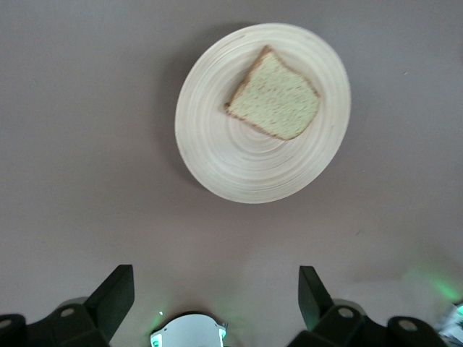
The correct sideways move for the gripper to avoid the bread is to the left.
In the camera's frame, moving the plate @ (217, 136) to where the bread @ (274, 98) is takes 95 millimeters to the right, 59 millimeters up and 25 millimeters back.
